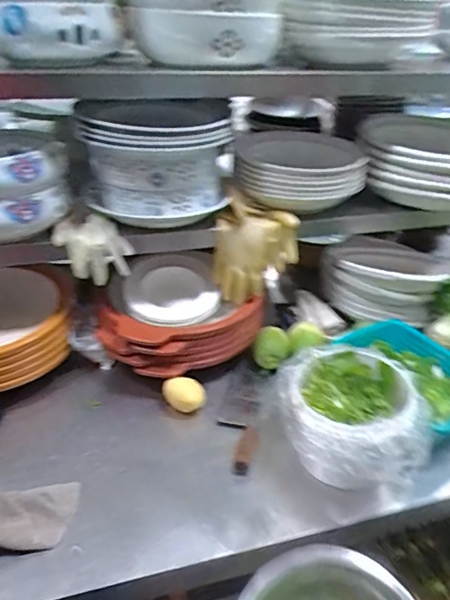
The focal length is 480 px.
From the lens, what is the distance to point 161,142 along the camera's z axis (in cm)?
87.1

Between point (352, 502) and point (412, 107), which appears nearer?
point (352, 502)

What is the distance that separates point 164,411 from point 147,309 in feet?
0.81

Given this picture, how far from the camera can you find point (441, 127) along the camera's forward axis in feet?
5.08

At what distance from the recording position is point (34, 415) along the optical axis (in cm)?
95.7

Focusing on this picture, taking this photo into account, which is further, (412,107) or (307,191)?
(412,107)

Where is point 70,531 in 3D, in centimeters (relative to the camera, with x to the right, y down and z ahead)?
(-24.2, 36.3, 74.9)

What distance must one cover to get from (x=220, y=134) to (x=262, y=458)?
0.61m

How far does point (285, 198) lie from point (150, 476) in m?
0.67

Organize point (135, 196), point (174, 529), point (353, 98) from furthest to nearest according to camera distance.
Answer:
point (353, 98) → point (135, 196) → point (174, 529)

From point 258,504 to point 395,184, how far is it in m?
0.76

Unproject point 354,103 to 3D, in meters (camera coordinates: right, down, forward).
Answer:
(0.382, -0.580, 1.417)

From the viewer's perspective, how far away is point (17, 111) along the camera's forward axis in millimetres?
1020

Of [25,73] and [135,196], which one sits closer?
[25,73]

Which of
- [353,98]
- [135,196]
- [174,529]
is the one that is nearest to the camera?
[174,529]

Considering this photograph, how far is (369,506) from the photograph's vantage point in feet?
2.67

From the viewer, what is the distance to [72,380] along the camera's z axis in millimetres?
1036

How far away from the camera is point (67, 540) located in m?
0.74

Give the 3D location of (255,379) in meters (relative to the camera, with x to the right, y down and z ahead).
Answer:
(0.068, 0.175, 1.055)

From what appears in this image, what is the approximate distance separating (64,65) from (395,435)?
2.528 ft

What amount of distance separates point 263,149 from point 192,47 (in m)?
0.43

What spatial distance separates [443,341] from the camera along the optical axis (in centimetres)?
111.7

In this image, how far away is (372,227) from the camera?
1211mm
